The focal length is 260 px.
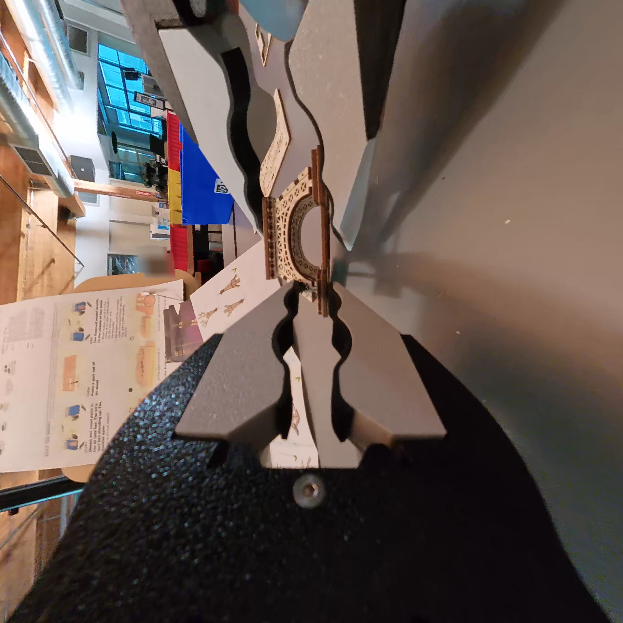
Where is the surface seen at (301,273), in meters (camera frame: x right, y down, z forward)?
(-0.006, -0.022, 0.150)

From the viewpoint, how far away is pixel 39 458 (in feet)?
1.40

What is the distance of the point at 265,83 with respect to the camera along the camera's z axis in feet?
1.19

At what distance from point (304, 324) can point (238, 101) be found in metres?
0.19

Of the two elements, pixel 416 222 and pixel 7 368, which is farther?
pixel 7 368

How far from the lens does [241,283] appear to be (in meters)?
0.35

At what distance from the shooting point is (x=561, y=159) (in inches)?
3.46

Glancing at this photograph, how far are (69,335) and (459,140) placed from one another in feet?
2.00

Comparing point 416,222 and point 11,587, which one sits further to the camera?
point 11,587

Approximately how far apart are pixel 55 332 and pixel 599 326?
2.172ft

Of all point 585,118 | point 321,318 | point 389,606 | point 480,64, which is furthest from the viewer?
point 321,318

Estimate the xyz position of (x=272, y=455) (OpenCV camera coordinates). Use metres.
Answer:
(-0.055, 0.203, 0.368)

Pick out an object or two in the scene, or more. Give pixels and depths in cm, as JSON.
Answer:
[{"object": "model", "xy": [290, 236], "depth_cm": 14.9}]

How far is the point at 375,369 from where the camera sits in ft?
0.27

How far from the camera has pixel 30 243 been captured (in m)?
4.86

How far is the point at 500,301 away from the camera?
0.345ft

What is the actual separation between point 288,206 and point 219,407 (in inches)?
4.39

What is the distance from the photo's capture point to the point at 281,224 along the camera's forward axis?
0.488 feet
